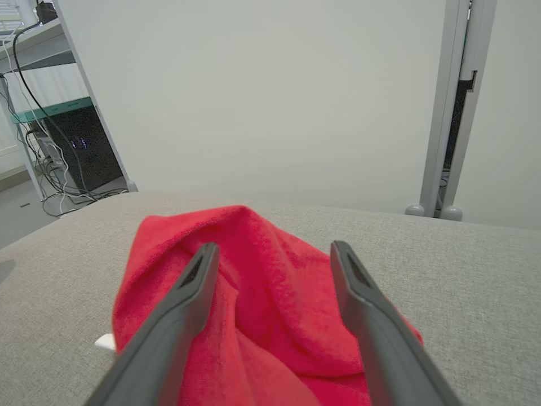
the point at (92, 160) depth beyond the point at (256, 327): 161 cm.
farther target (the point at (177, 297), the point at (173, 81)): The point at (173, 81).
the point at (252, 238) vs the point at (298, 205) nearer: The point at (252, 238).
